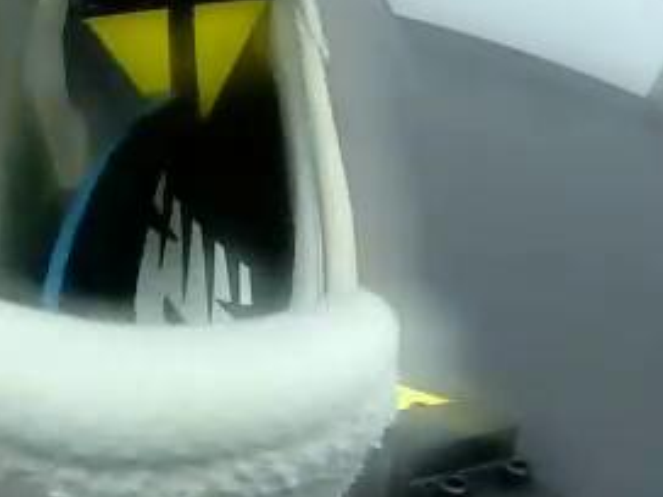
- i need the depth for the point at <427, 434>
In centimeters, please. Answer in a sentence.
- The point at <427, 434> lies at roughly 8.1cm from the camera.
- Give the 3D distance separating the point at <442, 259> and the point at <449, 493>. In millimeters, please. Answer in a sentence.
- The 3D distance between the point at <442, 259> and the point at <449, 493> comes to 142mm.
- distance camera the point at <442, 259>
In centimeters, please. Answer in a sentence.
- From the lens, the point at <442, 259> is about 20.9cm away.
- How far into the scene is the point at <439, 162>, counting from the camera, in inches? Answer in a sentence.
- Seen from the camera, the point at <439, 162> lies at a depth of 9.8in.
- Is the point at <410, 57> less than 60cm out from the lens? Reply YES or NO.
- YES.
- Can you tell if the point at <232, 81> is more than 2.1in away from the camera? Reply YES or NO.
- YES.
